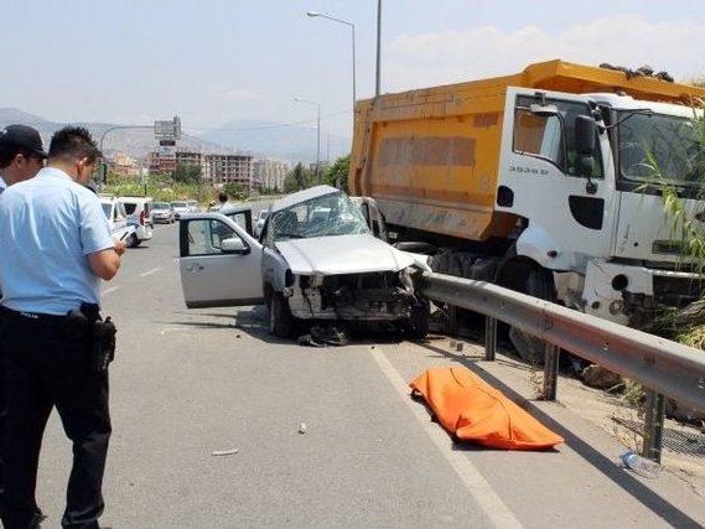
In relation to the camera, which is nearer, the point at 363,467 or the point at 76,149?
the point at 76,149

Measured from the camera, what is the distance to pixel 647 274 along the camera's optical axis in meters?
9.10

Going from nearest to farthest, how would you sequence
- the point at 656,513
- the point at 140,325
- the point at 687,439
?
the point at 656,513, the point at 687,439, the point at 140,325

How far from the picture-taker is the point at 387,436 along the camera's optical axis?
6411 mm

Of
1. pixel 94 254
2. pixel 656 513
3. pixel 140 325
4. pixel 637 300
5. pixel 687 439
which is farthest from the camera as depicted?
pixel 140 325

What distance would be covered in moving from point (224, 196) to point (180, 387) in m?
13.8

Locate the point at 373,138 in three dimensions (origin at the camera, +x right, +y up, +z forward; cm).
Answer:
(36, 219, 1595)

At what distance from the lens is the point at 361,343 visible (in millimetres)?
10664

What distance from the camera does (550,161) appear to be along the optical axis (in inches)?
388

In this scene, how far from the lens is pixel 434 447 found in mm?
6126

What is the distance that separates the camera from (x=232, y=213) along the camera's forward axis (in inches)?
532

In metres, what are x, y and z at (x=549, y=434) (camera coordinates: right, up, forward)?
(1.34, -1.15, 6.27)

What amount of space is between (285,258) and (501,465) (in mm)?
5303

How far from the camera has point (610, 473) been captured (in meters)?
5.67

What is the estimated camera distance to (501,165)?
10.6 m

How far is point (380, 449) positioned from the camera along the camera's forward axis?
6.10 meters

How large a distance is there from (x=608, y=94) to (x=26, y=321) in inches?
291

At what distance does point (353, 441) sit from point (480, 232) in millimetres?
5416

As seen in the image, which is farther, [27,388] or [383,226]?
[383,226]

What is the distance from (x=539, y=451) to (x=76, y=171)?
11.7 feet

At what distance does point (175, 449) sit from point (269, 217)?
637 cm

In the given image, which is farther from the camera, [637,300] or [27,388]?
[637,300]

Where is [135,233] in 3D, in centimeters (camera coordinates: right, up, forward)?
(-767, 110, 3261)
